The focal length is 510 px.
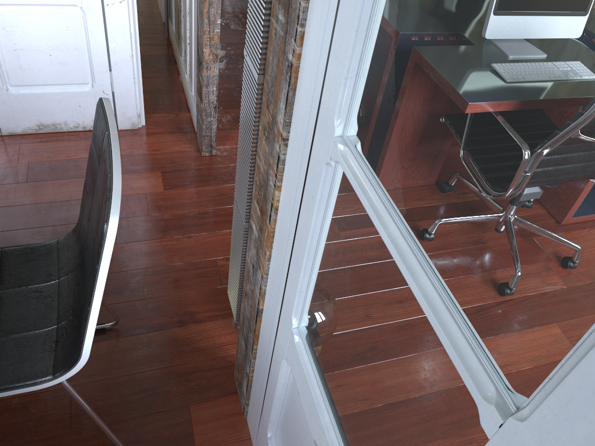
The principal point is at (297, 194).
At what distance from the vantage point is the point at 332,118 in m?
0.69

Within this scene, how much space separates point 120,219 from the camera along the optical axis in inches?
84.1

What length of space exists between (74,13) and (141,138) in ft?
2.11

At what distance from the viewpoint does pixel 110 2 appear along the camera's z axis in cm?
217

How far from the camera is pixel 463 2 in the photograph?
1.43 ft

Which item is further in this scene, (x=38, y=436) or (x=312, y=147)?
(x=38, y=436)

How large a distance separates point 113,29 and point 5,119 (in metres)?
0.68

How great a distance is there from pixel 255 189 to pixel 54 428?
986 millimetres

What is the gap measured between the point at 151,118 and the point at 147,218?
74 cm

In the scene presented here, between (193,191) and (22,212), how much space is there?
0.69 meters

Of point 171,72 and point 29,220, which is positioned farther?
point 171,72

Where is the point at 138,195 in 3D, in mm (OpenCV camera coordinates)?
(-699, 5, 2255)

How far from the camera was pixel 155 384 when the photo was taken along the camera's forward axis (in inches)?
64.0

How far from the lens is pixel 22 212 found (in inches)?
82.2

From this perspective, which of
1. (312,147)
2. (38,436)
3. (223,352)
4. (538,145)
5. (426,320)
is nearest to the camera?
(538,145)

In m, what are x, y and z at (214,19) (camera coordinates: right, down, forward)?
(-0.33, -0.71, 2.08)

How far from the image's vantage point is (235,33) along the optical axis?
360 centimetres

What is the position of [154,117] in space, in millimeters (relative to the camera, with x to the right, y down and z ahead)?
(-756, -408, 2715)

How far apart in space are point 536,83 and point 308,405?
29.6 inches

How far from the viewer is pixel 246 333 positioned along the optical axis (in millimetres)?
1399

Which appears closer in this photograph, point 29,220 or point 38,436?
point 38,436

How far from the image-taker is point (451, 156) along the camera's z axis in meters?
0.47

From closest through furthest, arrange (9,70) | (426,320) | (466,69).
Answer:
(466,69) → (426,320) → (9,70)
